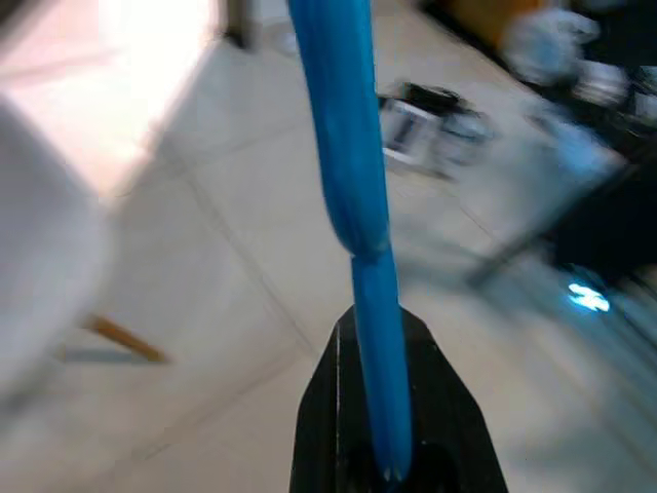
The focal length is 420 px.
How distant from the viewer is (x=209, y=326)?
830mm

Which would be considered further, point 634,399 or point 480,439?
point 634,399

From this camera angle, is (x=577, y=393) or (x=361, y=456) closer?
(x=361, y=456)

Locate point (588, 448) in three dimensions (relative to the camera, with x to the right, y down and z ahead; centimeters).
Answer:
(50.3, 40.8, 80.4)

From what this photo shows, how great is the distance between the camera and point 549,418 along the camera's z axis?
0.821 metres

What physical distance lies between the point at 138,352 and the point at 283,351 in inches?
10.76

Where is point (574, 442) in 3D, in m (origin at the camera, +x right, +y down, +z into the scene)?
(0.477, 0.397, 0.806)

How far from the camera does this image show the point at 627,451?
2.652 feet

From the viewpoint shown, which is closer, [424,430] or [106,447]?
[424,430]

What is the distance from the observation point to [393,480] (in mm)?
64

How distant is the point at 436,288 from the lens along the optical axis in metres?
0.929

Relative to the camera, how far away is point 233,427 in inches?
30.58

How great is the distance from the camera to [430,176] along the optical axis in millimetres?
1104

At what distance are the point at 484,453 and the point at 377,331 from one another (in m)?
0.028

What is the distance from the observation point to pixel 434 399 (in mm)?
72

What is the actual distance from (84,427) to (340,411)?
36.16 inches

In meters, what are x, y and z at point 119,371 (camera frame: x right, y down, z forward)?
(-0.411, 0.256, 0.799)

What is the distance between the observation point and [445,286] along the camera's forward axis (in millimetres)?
935

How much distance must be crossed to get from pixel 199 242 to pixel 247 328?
8.59 inches

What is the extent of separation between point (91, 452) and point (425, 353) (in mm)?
922

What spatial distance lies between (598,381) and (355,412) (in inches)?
39.89
